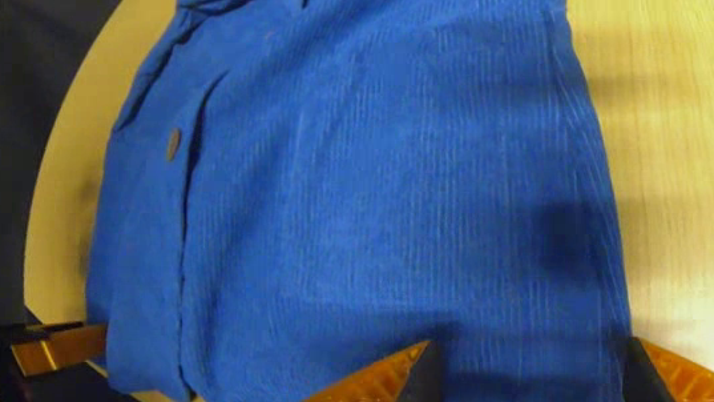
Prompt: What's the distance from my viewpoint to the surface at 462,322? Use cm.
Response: Somewhere near 15.6 centimeters.

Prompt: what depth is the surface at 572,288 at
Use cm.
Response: Depth: 14.0 centimeters.

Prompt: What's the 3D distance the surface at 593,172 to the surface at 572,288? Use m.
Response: The distance is about 0.054 meters.

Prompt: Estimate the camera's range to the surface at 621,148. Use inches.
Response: That's 6.1 inches.

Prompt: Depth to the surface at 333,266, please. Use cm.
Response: About 19.3 centimeters.

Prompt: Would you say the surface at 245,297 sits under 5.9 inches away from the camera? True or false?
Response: false

